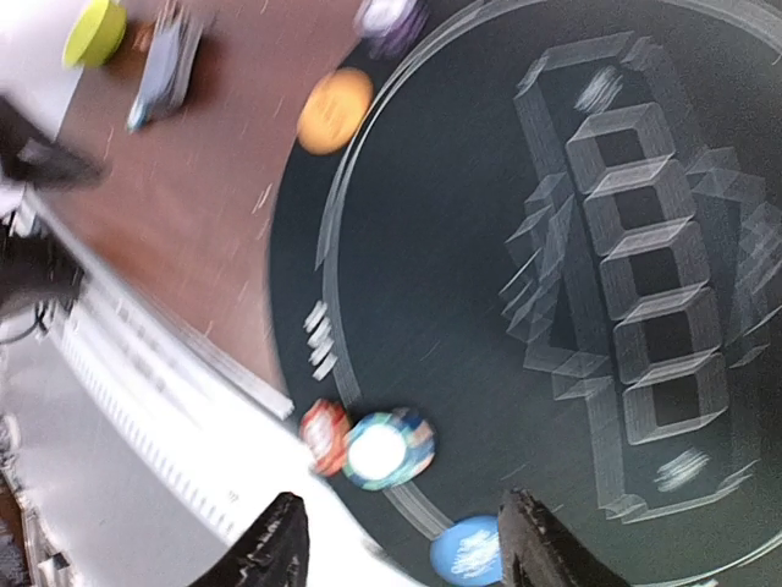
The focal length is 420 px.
(1) how far r the fingers from the orange disc at [340, 98]
Use cm. Write numbers in words.
Solution: twenty-five centimetres
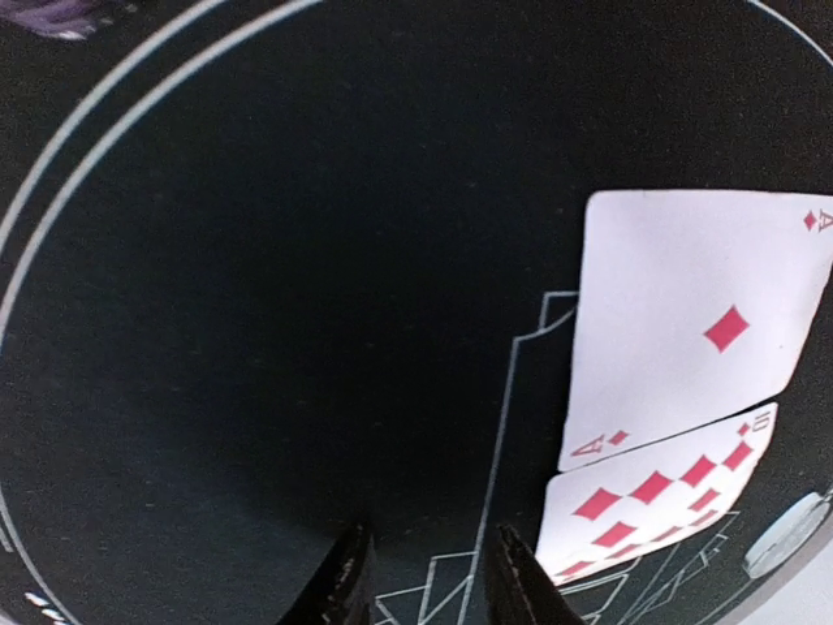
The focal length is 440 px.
(2) how far r the fingers from the card at [626, 507]
Use cm. Write numbers in words.
Solution: six centimetres
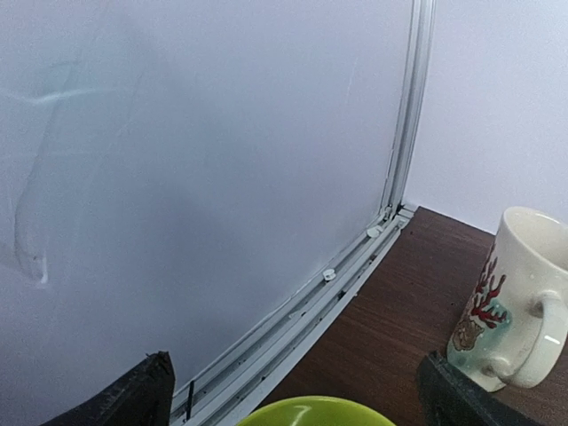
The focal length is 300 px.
(3) how far r the fingers from the cream mug
Use cm. Write numbers in words.
Solution: seventeen centimetres
